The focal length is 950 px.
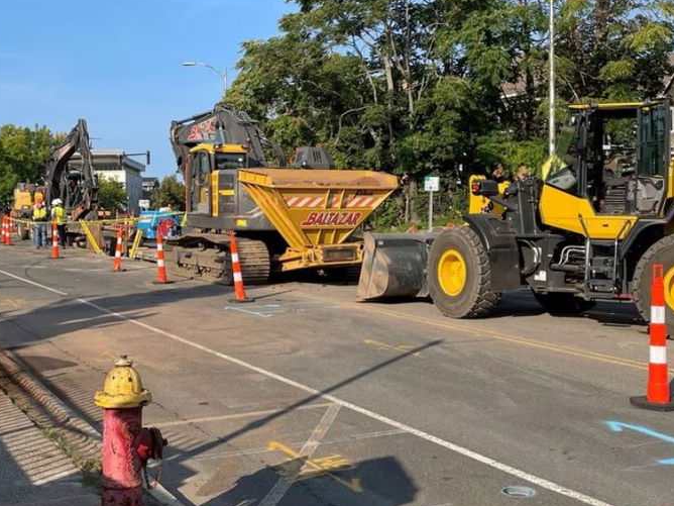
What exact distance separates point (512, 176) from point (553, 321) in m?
22.7

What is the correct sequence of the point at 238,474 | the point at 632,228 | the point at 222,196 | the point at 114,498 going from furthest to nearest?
1. the point at 222,196
2. the point at 632,228
3. the point at 238,474
4. the point at 114,498

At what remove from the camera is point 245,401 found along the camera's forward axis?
852cm

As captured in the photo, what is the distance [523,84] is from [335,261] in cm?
3164

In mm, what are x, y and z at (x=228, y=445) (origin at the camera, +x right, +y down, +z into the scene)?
(-815, 1446, 7090)

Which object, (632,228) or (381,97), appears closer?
(632,228)

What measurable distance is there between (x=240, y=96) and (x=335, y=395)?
34.4 meters

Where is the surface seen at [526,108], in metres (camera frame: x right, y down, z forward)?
(8.04, -6.15, 40.85)

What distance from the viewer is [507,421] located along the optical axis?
7753 mm

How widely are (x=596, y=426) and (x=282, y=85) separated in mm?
34104

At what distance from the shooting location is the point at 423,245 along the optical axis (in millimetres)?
15927

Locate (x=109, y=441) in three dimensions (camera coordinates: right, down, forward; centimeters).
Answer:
(-121, 100, 499)

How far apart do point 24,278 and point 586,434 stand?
16.0 meters

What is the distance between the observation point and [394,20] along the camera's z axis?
135 feet

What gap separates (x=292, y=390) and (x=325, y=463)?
237cm

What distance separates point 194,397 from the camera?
8.70 metres

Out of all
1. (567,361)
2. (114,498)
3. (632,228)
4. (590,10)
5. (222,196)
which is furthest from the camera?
(590,10)

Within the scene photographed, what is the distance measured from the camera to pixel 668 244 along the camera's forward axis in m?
11.9

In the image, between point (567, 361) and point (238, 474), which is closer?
point (238, 474)

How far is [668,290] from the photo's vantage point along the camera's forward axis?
11.8 m

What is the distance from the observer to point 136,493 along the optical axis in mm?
5032

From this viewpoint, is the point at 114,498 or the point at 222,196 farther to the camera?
the point at 222,196

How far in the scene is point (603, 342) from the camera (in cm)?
1171
